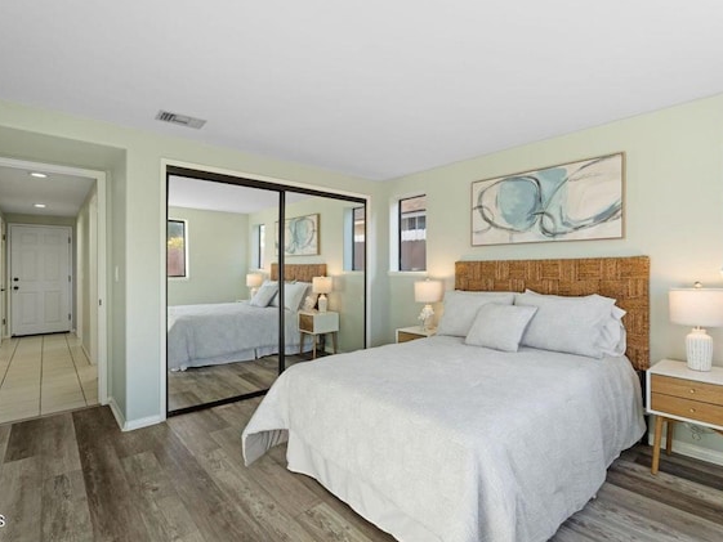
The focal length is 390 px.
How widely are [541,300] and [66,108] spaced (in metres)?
3.65

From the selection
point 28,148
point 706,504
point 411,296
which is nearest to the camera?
point 706,504

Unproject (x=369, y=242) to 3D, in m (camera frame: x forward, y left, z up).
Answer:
(4.72, -0.09, 0.35)

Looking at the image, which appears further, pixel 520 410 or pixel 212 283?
pixel 212 283

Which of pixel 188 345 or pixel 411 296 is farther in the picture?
pixel 411 296

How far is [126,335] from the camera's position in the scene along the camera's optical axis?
2985mm

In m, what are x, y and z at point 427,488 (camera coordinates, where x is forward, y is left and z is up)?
(1.52, -0.26, -0.86)

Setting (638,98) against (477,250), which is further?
(477,250)

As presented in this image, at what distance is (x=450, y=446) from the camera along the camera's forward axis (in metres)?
1.46

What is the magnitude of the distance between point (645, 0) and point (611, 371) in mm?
1951

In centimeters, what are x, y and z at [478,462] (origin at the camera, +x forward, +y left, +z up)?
(139, -42, -69)

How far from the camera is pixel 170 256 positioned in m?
3.24

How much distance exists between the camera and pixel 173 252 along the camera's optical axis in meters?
3.27

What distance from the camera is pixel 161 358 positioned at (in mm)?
3155

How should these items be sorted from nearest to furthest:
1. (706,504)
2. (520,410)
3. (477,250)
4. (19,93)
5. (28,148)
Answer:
(520,410) < (706,504) < (19,93) < (28,148) < (477,250)

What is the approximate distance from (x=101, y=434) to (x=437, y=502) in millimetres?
2678

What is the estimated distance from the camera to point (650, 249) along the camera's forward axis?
2708 millimetres

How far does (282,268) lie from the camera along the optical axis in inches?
155

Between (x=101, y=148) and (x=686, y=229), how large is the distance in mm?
4210

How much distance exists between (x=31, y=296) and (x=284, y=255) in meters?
6.04

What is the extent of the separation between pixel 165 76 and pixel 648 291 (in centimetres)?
341

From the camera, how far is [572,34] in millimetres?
1817

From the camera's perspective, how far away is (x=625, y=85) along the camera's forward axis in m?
2.32
